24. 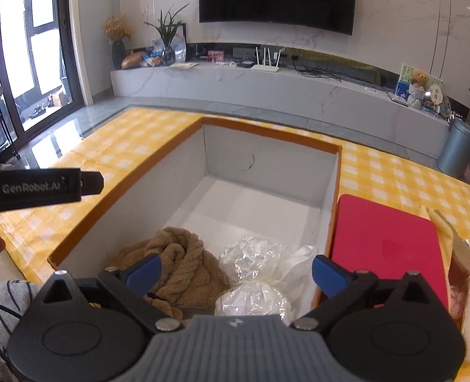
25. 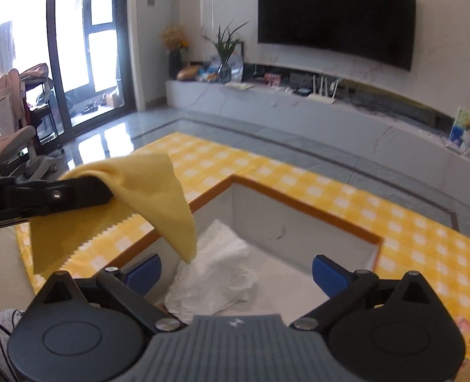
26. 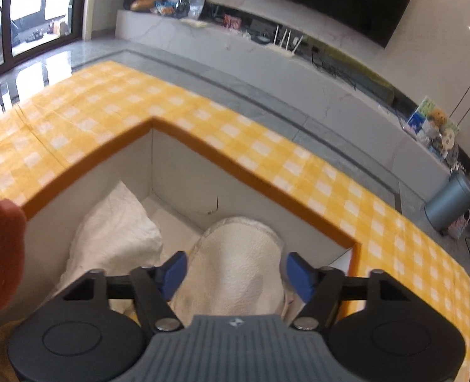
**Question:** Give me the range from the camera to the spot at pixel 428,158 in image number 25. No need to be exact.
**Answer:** 44 inches

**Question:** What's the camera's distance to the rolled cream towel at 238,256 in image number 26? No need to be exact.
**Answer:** 7 inches

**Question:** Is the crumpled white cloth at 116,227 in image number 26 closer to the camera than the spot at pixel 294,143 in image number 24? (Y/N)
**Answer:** Y

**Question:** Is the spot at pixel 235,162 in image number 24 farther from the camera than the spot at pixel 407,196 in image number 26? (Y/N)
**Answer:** N

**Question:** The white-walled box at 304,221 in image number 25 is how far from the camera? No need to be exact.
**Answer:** 11 inches

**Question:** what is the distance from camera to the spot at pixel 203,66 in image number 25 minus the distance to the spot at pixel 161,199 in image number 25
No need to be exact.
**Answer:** 77 inches

